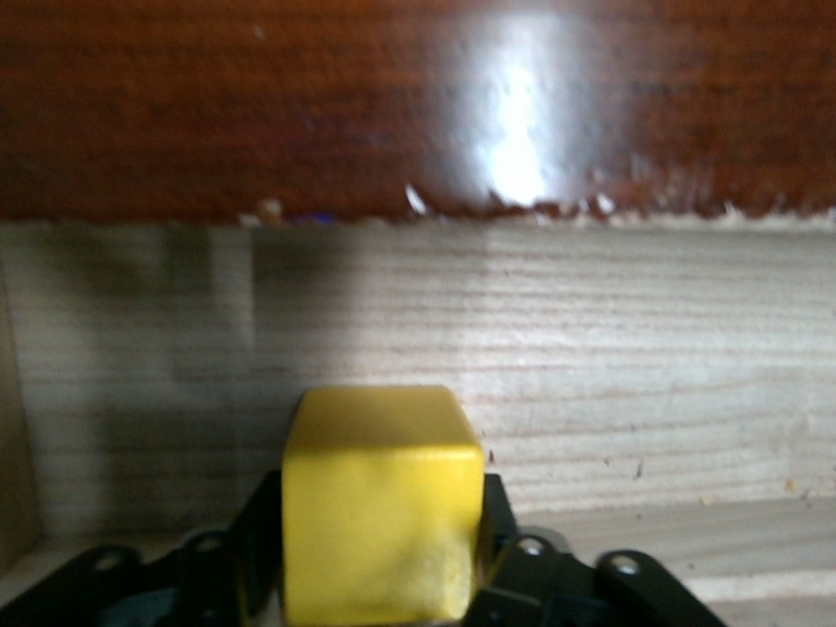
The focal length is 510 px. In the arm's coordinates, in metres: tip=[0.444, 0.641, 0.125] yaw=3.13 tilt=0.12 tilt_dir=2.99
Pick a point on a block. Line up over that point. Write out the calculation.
Block: at (379, 502)
Spot straight below the gripper: (387, 499)
Error right in the picture ≈ -0.004 m
Error up in the picture ≈ 0.020 m
Picture right, in the arm's axes = (cos(yaw), sin(yaw)) = (cos(3.13), sin(3.13)) = (-1.000, 0.012)
Picture up, in the arm's axes = (-sin(yaw), cos(yaw)) = (-0.012, -1.000)
Move = error right × picture right + error up × picture up = -0.004 × (-1.000, 0.012) + 0.020 × (-0.012, -1.000) = (0.004, -0.020) m
Goal = tip + move = (0.444, 0.641) + (0.004, -0.020) = (0.448, 0.621) m
Distance to move = √(0.004² + (-0.020)²) = 0.02040 m
Lined up already (within 0.02 m)? 0.02040 ≥ 0.02, so no
